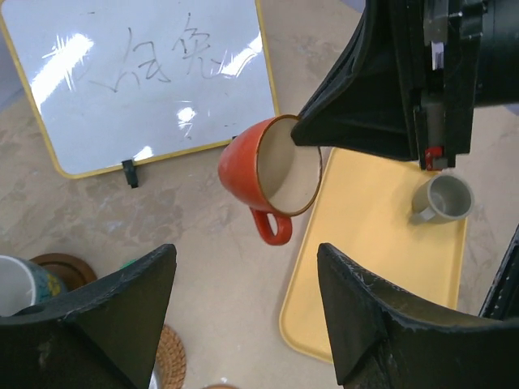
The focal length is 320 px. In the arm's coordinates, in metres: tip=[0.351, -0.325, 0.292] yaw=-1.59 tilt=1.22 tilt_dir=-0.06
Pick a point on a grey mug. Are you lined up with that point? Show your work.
Grey mug: at (443, 200)
Going straight down, the gripper lands at: (234, 297)
Error right in the picture ≈ 0.302 m
Error up in the picture ≈ 0.134 m
Picture right, in the arm's axes = (cos(yaw), sin(yaw)) = (cos(-1.59), sin(-1.59)) = (-0.019, -1.000)
Picture up, in the arm's axes = (-sin(yaw), cos(yaw)) = (1.000, -0.019)
Move = error right · picture right + error up · picture up = 0.302 · (-0.019, -1.000) + 0.134 · (1.000, -0.019) = (0.128, -0.305) m
Target = tip + move = (0.351, -0.325) + (0.128, -0.305) = (0.479, -0.630) m
Length of the move = √(0.128² + (-0.305)²) = 0.331 m
Lined up (within 0.02 m)? 0.331 ≥ 0.02, so no
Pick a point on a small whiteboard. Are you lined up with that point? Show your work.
Small whiteboard: at (141, 81)
Going straight down, the gripper lands at: (234, 297)
Error right in the picture ≈ -0.126 m
Error up in the picture ≈ 0.251 m
Picture right, in the arm's axes = (cos(yaw), sin(yaw)) = (cos(-1.59), sin(-1.59)) = (-0.019, -1.000)
Picture up, in the arm's axes = (-sin(yaw), cos(yaw)) = (1.000, -0.019)
Move = error right · picture right + error up · picture up = -0.126 · (-0.019, -1.000) + 0.251 · (1.000, -0.019) = (0.253, 0.121) m
Target = tip + move = (0.351, -0.325) + (0.253, 0.121) = (0.604, -0.204) m
Length of the move = √(0.253² + 0.121²) = 0.280 m
Lined up (within 0.02 m)? 0.280 ≥ 0.02, so no
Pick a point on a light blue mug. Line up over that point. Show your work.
Light blue mug: at (20, 277)
Going straight down, the gripper lands at: (234, 297)
Error right in the picture ≈ -0.210 m
Error up in the picture ≈ 0.010 m
Picture right, in the arm's axes = (cos(yaw), sin(yaw)) = (cos(-1.59), sin(-1.59)) = (-0.019, -1.000)
Picture up, in the arm's axes = (-sin(yaw), cos(yaw)) = (1.000, -0.019)
Move = error right · picture right + error up · picture up = -0.210 · (-0.019, -1.000) + 0.010 · (1.000, -0.019) = (0.014, 0.210) m
Target = tip + move = (0.351, -0.325) + (0.014, 0.210) = (0.365, -0.115) m
Length of the move = √(0.014² + 0.210²) = 0.210 m
Lined up to begin with (within 0.02 m)? 0.210 ≥ 0.02, so no
